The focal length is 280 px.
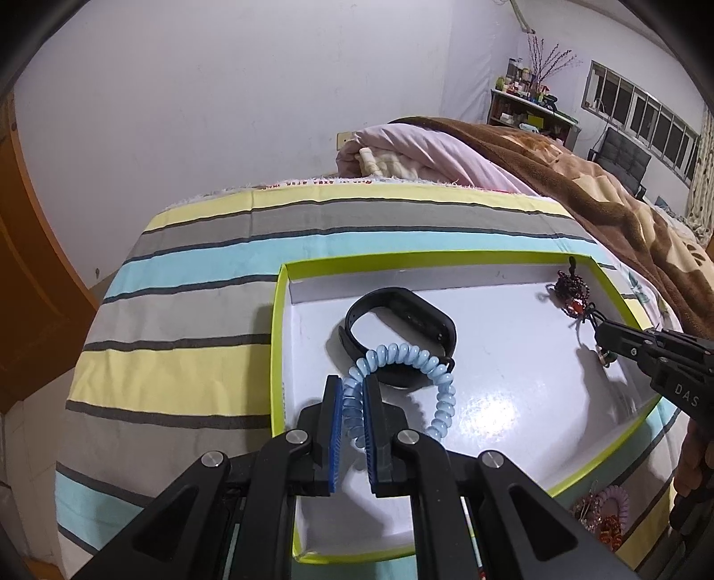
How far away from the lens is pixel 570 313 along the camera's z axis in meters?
0.182

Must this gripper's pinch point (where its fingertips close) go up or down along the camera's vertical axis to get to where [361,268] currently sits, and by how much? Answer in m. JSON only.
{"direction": "up", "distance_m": 0.061}

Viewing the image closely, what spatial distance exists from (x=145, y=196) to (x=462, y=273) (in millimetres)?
1133

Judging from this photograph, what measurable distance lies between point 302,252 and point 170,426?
15.7 centimetres

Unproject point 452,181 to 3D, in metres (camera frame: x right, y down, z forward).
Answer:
(0.190, -0.252, 0.464)

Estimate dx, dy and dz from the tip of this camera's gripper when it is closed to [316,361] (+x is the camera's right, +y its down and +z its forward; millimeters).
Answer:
(-21, -7, 22)

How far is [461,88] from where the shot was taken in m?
1.305

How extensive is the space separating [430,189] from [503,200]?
0.104 meters

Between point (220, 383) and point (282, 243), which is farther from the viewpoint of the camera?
point (282, 243)

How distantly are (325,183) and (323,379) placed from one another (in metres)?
0.234

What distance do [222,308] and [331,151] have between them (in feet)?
4.149

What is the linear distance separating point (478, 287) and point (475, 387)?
8.4 cm

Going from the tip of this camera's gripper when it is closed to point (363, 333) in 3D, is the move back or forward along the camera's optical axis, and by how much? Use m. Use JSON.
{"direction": "forward", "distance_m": 0.034}

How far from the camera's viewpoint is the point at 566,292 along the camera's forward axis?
18.4cm

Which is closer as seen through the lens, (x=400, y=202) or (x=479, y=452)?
(x=479, y=452)

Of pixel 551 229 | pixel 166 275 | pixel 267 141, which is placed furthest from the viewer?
pixel 267 141

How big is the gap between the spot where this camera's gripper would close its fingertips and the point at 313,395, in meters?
0.024

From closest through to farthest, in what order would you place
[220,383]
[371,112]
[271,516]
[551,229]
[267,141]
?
[271,516]
[220,383]
[551,229]
[267,141]
[371,112]

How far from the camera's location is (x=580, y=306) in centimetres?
17.8

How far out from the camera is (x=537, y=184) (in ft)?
1.514

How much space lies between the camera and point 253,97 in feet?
2.522

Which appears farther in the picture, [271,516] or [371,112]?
[371,112]

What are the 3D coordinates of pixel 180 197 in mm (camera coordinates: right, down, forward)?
(-693, -459, 871)

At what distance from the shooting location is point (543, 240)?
0.252m

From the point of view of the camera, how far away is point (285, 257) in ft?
0.681

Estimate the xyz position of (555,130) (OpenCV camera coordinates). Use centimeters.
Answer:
(164.8, -148.2, 140.0)

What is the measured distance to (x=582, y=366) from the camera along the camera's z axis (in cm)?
15.2
